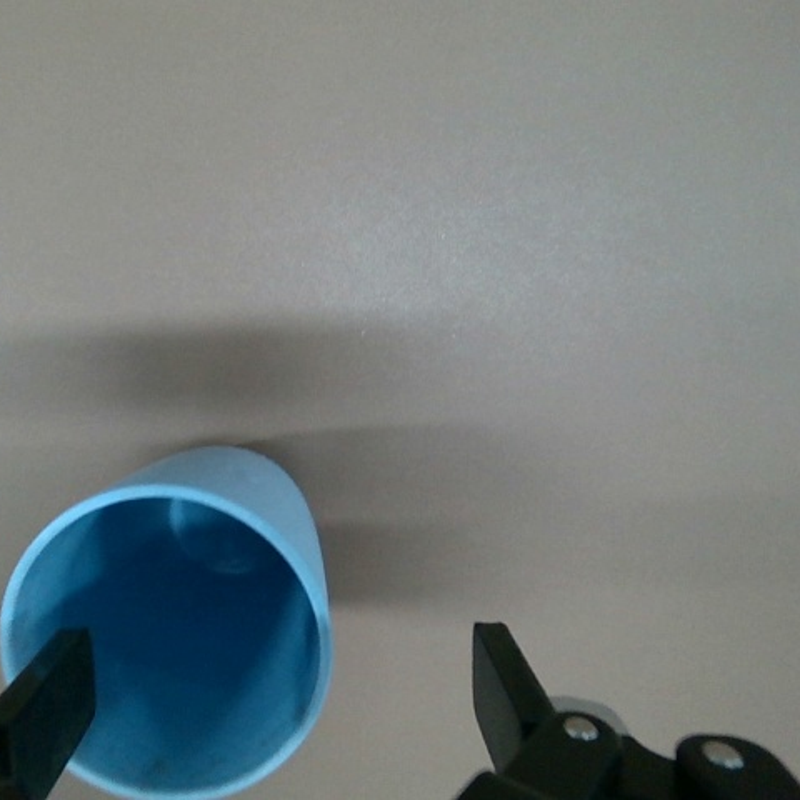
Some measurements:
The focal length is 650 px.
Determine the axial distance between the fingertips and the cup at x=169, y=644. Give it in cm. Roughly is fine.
5 cm
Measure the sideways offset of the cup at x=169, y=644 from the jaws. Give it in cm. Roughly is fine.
left: 4 cm
